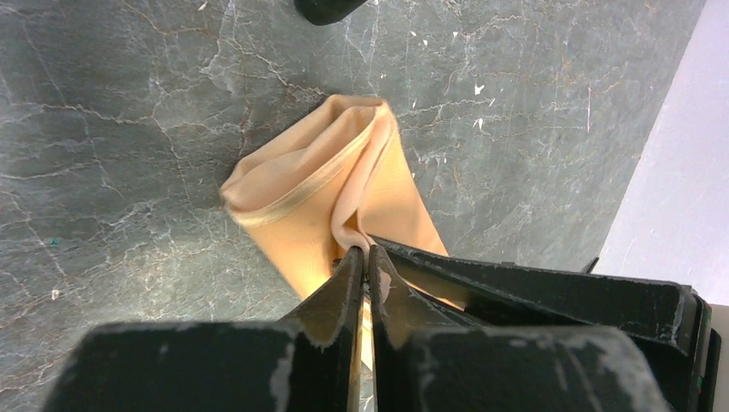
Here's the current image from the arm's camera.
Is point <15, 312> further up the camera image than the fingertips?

No.

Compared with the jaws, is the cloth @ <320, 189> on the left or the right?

Left, that's it.

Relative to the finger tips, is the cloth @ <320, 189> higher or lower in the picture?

In the picture, the cloth @ <320, 189> appears higher than the finger tips.

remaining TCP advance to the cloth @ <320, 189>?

18 mm along the approach axis.

